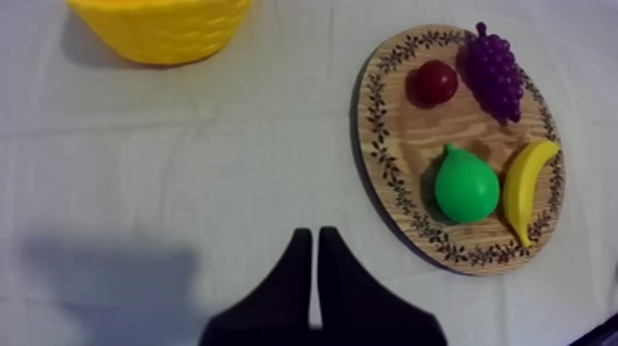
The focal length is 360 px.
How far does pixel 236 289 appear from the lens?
1.000 ft

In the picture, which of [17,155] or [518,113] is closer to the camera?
[17,155]

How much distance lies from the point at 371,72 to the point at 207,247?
0.829 ft

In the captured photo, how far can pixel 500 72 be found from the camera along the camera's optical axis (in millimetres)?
373

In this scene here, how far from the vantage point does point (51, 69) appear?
1.045ft

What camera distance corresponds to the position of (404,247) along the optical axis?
340 mm

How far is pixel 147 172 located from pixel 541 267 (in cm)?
45.5

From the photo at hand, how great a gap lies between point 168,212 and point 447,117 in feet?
1.05

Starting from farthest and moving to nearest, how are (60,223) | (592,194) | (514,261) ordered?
(592,194), (514,261), (60,223)

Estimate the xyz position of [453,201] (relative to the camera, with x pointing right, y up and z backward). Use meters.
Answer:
(0.143, -0.025, -0.329)

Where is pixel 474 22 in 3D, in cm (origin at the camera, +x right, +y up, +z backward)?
(25.0, 23.1, -45.9)

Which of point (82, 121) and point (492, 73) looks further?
point (492, 73)

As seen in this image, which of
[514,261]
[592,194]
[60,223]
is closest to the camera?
[60,223]

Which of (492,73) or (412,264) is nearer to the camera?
(412,264)

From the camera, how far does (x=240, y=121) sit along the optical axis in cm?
35.1

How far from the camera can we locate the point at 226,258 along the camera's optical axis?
0.31 m

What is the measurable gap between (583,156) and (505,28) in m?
0.24

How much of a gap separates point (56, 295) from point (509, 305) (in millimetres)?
476

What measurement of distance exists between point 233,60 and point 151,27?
118mm

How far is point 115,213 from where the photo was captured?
30.3 cm

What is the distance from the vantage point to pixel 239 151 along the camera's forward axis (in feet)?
1.12

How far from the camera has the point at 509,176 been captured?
37.3 cm

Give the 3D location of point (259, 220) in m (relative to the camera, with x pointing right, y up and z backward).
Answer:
(-0.045, -0.041, -0.327)
